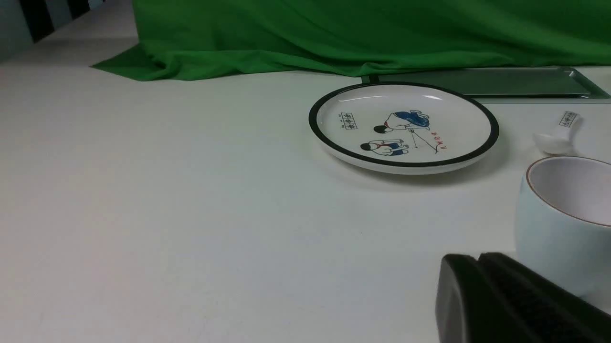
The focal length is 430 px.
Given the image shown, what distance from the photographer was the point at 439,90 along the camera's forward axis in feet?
1.651

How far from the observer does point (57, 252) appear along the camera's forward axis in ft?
1.079

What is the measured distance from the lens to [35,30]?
0.879 m

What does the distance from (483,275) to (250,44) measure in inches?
22.64

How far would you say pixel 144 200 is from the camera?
0.381 m

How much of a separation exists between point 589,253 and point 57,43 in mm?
828

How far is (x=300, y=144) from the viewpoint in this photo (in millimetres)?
457

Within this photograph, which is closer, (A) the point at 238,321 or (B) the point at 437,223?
(A) the point at 238,321

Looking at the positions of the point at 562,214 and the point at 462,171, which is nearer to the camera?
the point at 562,214

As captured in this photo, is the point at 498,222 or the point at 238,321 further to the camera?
the point at 498,222

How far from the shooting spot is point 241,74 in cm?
62.2

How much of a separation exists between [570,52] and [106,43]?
2.385 feet

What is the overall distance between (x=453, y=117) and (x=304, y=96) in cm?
18.7

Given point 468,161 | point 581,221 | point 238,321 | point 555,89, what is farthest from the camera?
point 555,89

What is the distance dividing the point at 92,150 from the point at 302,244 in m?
0.265

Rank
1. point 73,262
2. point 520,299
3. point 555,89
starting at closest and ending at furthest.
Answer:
point 520,299, point 73,262, point 555,89

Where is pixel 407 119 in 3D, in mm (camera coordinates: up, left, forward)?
(64, -112, 481)

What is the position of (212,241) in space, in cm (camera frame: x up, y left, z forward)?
(-5.1, 7.4, 33.5)

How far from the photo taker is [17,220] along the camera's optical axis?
362mm

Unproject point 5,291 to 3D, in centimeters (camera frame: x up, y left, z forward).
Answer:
(-8.0, 20.8, 29.8)

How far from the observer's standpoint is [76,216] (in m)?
0.364

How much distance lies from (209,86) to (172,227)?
28.9 cm

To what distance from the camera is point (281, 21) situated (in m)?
0.601
